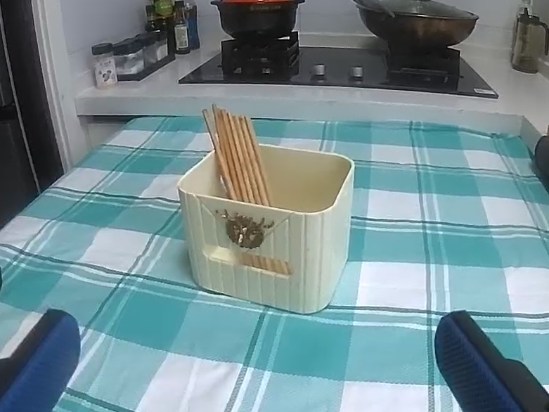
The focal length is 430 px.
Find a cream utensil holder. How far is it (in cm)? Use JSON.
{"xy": [299, 232], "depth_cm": 37.6}
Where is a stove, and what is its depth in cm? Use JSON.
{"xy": [280, 60], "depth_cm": 107.7}
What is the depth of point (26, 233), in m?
0.567
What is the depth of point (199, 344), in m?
0.393
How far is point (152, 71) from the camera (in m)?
1.117
